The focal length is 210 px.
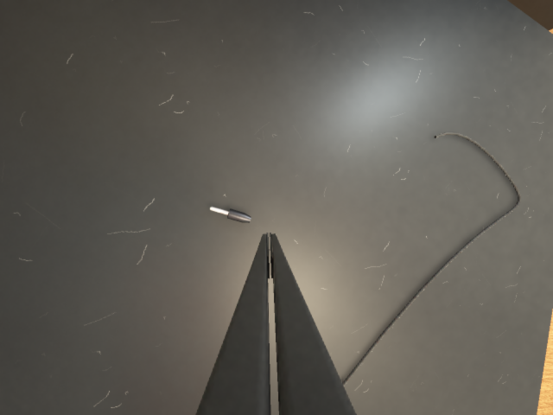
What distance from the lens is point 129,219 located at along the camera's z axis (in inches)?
7.40

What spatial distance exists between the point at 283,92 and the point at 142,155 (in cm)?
15.3

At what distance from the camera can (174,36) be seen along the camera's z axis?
19.5cm

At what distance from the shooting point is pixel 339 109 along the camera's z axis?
24.4 cm

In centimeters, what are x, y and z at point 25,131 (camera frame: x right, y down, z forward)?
(-19.7, -5.9, 16.7)

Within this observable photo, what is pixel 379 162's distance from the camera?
262 millimetres

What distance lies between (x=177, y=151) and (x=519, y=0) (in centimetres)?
70.4

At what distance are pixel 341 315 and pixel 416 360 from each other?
142 millimetres

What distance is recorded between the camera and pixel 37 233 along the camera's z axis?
170 mm

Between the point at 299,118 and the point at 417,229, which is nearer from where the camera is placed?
the point at 299,118

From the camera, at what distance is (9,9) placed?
162 mm

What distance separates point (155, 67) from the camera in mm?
191

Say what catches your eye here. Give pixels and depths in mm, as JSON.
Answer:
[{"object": "plug", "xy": [233, 214], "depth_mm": 204}]

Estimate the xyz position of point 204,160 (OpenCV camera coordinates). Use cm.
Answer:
(-7.0, -4.5, 20.5)

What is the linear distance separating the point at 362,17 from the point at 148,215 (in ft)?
1.060

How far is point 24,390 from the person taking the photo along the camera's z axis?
170 millimetres

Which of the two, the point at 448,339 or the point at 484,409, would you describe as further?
the point at 484,409

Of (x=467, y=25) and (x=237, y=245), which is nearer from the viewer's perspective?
(x=237, y=245)
